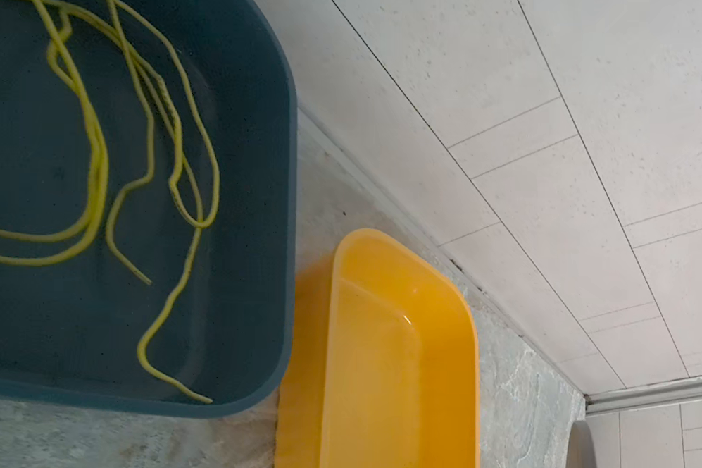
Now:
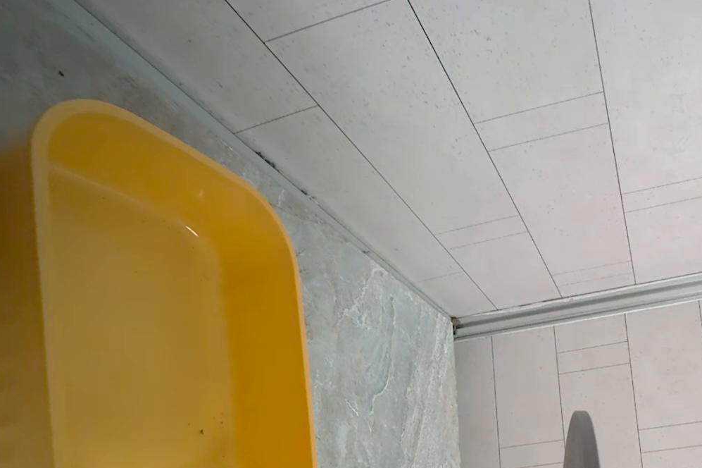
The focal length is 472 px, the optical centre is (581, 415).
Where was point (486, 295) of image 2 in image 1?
[618, 374]
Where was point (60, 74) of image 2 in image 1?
[345, 213]
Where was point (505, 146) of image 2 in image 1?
[647, 243]
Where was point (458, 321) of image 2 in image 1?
[589, 398]
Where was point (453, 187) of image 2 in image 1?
[599, 279]
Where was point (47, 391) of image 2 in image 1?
[320, 429]
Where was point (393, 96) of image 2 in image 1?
[559, 209]
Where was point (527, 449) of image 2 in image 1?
out of view
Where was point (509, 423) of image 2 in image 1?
out of view
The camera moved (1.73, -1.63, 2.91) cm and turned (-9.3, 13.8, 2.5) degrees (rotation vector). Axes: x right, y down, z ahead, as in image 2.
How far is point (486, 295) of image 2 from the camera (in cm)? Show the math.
Match in image 1: (618, 374)
Lens distortion: small, but non-square pixels can throw off triangulation
Depth by eye ~ 82.0 cm
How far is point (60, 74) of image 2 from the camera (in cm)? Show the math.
Match in image 1: (345, 213)
Lens distortion: small, but non-square pixels can throw off triangulation
Depth by eye ~ 29.6 cm
